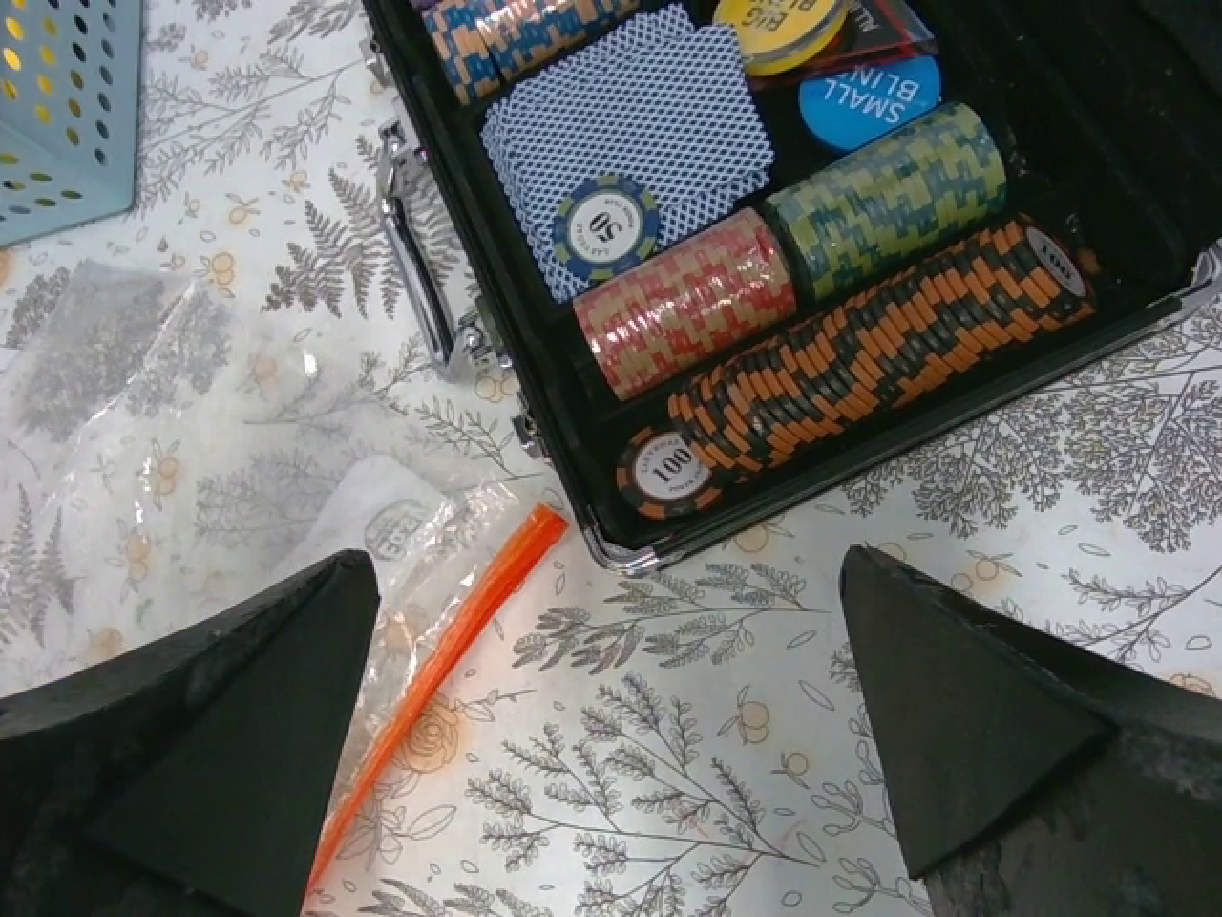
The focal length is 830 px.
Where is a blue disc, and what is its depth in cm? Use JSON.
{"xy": [858, 104], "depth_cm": 30.2}
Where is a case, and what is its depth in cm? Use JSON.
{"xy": [1201, 119], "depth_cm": 24.3}
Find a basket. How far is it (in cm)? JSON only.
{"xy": [21, 163], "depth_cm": 34.8}
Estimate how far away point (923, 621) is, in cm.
11.1
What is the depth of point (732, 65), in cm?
30.0
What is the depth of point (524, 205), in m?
0.31
